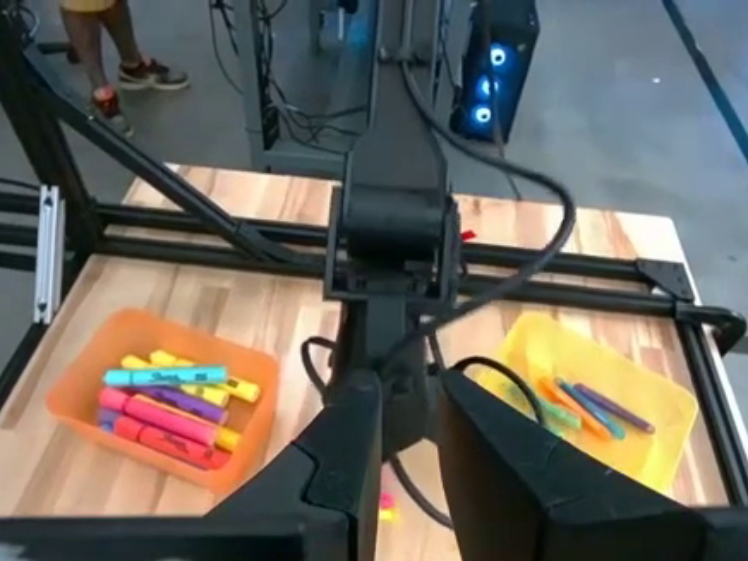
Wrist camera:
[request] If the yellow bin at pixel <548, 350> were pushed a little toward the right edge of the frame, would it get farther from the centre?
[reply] Yes
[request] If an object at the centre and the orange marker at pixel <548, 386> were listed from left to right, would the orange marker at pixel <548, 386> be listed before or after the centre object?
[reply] After
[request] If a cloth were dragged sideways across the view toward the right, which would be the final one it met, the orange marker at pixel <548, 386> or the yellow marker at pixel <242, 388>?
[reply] The orange marker
